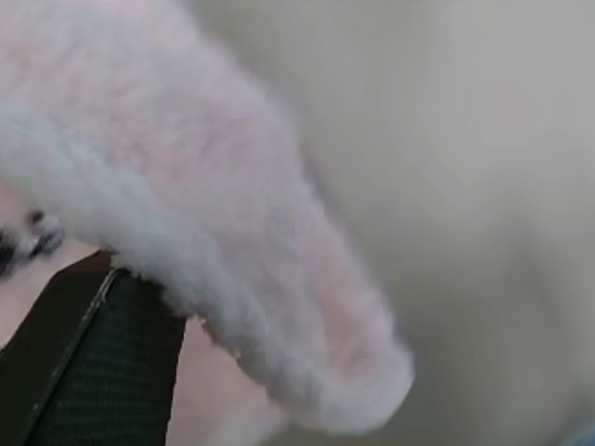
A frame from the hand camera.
The difference in camera distance, the point at (572, 366) minus the point at (379, 108), is 0.033 meters.
The camera is separated from the point at (517, 293) by 0.195 meters.
The distance of the point at (412, 106) from the point at (257, 364) is about 0.100 meters.
Along the camera's viewing axis, the point at (412, 106) is 0.180 meters out.
